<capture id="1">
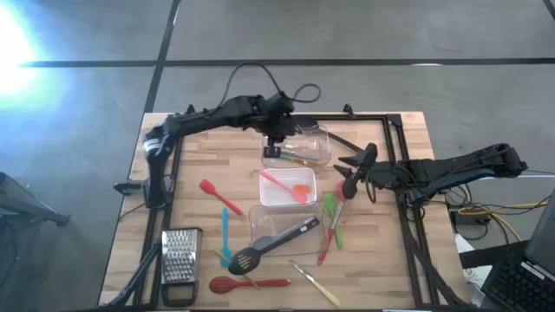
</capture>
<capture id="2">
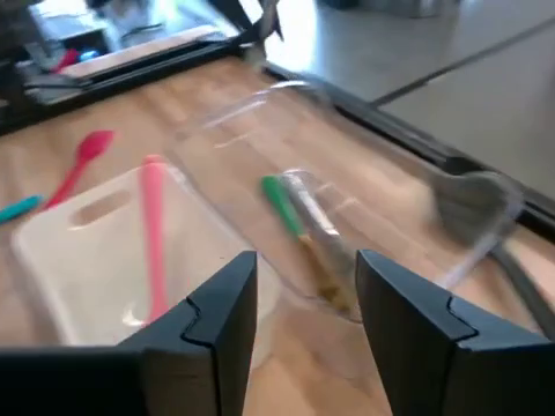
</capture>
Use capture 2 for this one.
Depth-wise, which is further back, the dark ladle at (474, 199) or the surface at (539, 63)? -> surface at (539, 63)
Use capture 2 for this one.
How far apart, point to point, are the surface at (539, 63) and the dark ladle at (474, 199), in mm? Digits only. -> 2666
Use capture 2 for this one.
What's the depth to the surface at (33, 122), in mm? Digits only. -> 582
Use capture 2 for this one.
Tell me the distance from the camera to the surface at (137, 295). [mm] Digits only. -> 345
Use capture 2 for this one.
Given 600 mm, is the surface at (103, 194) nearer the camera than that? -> Yes.
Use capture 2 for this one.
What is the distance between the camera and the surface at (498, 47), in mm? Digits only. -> 2593
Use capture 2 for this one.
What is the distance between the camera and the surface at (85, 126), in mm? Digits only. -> 568
